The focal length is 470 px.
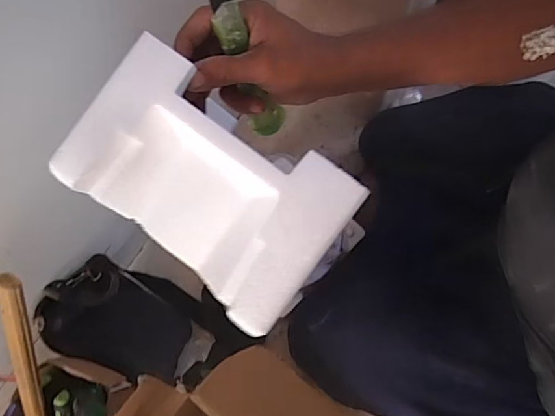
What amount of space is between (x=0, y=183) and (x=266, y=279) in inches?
15.26

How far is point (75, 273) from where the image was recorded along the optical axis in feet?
2.090

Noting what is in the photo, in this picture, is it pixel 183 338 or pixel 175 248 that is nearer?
pixel 175 248

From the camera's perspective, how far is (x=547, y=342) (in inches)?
16.76

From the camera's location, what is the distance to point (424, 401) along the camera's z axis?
53.5 cm

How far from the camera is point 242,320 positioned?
1.038 ft

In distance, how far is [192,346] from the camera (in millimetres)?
749

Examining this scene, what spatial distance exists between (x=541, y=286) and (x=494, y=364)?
150 mm

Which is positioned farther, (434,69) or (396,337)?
(396,337)

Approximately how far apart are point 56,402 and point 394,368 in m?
0.399

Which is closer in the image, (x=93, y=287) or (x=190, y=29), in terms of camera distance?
(x=190, y=29)

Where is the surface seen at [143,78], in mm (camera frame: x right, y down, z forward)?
(-95, -93, 328)

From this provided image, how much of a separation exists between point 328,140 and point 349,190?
58.8cm

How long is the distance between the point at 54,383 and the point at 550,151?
58.6 cm

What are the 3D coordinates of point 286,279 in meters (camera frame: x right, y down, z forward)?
(0.006, 0.046, 0.314)

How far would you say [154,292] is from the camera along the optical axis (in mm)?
740

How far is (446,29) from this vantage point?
367mm

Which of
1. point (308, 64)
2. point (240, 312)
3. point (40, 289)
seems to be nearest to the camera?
point (240, 312)

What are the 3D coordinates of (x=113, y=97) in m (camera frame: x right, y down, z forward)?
(-0.117, -0.079, 0.329)

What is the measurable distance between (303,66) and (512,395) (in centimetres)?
38.4

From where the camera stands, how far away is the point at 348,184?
31.1cm

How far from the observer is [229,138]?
1.042 feet

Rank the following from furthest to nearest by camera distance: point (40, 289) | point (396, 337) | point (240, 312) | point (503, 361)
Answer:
1. point (40, 289)
2. point (396, 337)
3. point (503, 361)
4. point (240, 312)
